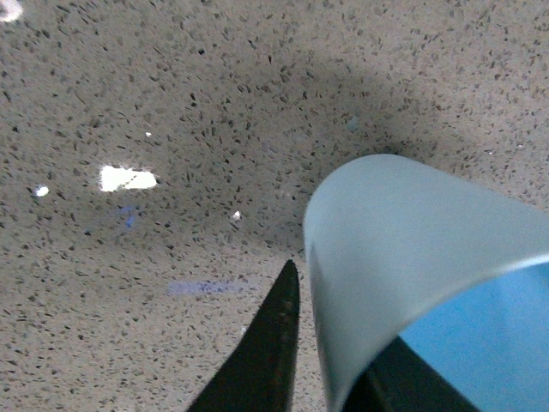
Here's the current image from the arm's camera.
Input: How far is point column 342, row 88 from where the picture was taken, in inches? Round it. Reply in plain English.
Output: Along the camera's viewing axis, point column 342, row 88 is 5 inches out.
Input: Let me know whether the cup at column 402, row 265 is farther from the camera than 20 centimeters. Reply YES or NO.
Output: NO
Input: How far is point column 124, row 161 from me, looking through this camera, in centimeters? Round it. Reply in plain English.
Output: In this image, the depth of point column 124, row 161 is roughly 13 centimeters.
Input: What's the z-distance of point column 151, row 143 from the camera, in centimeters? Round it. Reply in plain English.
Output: The distance between the lens and point column 151, row 143 is 13 centimeters.
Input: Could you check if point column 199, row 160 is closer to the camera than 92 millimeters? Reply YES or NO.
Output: NO
